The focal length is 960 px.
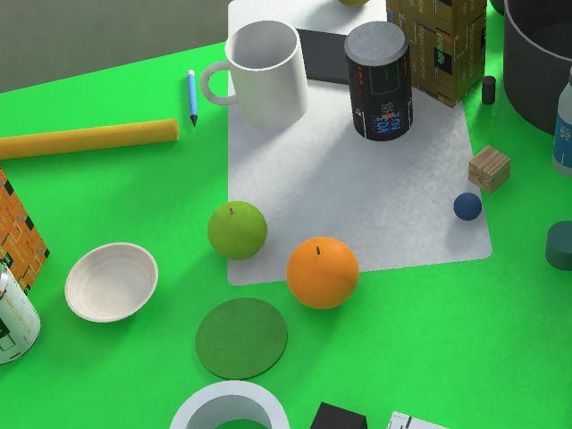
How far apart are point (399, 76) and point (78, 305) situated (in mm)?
398

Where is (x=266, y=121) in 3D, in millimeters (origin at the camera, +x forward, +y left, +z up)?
(1081, 21, 104)

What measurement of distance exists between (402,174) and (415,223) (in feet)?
0.219

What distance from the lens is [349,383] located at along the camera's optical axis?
0.882 metres

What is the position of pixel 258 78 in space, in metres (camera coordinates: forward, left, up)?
(1.027, 0.029, 0.145)

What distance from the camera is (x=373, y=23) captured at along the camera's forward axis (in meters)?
0.993

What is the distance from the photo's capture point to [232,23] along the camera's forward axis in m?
1.210

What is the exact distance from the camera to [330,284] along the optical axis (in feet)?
2.917

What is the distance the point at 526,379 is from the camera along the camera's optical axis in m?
0.860

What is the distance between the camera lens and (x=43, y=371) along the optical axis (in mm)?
937

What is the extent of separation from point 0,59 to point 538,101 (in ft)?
2.995

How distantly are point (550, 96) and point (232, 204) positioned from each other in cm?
34.4

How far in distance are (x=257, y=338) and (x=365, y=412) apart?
128mm

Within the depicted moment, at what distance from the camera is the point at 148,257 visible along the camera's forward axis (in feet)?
3.209

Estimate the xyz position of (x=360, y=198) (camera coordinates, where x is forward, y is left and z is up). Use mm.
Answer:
(1011, -78, 16)

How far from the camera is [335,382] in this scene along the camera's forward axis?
2.903ft

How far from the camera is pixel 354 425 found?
0.829 m
